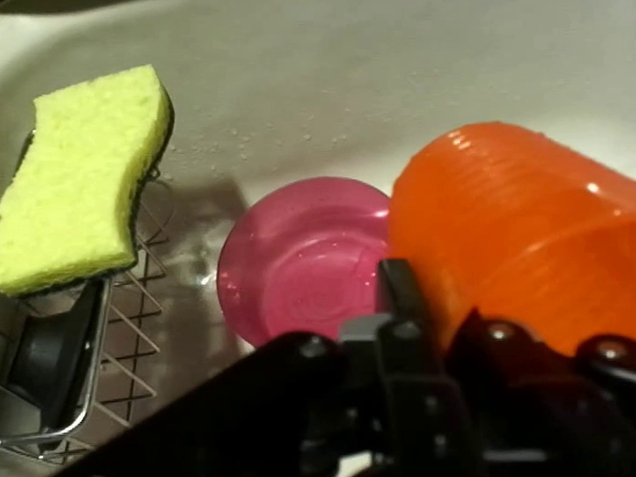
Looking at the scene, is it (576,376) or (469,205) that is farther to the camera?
(469,205)

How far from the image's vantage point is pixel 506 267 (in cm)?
13.9

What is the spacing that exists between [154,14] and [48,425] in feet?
0.745

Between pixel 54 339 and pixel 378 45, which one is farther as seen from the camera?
pixel 378 45

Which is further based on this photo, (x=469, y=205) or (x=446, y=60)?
(x=446, y=60)

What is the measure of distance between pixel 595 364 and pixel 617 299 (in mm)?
64

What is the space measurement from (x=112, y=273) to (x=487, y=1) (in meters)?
0.248

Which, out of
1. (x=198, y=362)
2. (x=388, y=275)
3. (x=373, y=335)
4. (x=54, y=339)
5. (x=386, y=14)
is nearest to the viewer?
(x=373, y=335)

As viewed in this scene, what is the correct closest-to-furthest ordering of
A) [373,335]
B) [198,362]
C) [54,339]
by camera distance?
[373,335], [54,339], [198,362]

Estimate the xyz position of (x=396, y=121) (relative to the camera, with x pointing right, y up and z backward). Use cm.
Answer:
(5.0, 7.5, -43.2)

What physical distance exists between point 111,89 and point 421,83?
0.185 meters

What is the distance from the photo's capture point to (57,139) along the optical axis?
32.5cm

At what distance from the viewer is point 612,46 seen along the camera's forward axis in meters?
0.384

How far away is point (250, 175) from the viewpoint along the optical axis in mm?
454

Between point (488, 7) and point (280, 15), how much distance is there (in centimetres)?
11.5

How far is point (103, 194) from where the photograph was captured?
0.296 m

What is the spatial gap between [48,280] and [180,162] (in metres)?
0.169

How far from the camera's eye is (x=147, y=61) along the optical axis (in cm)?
39.4

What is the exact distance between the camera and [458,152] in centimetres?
18.0

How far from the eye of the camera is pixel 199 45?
0.388m

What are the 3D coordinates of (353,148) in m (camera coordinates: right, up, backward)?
(0.023, 0.060, -0.446)

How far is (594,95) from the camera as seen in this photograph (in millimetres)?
412

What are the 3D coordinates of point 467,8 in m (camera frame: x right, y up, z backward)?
(0.082, 0.127, -0.375)
